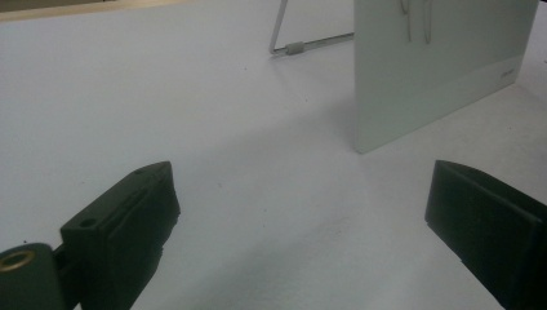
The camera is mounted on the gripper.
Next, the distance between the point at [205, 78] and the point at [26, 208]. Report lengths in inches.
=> about 6.2in
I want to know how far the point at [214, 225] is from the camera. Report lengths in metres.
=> about 0.150m
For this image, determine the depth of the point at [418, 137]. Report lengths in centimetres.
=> about 21.1cm
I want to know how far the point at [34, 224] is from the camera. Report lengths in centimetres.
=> about 14.4cm
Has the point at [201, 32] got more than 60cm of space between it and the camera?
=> nope
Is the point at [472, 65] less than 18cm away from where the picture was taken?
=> nope
